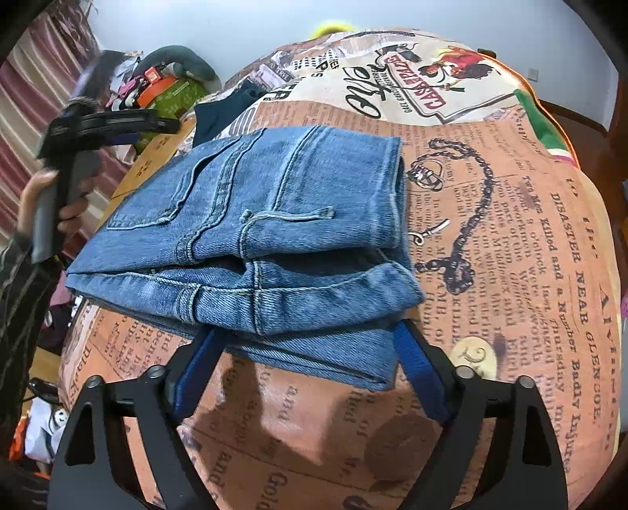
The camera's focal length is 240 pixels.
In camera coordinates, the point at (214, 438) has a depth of 10cm.
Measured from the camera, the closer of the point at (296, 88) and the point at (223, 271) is the point at (223, 271).
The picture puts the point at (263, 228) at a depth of 11cm.
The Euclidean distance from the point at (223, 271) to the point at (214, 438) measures 9cm.
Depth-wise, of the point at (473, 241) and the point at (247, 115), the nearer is the point at (473, 241).
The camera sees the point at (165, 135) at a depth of 75cm.
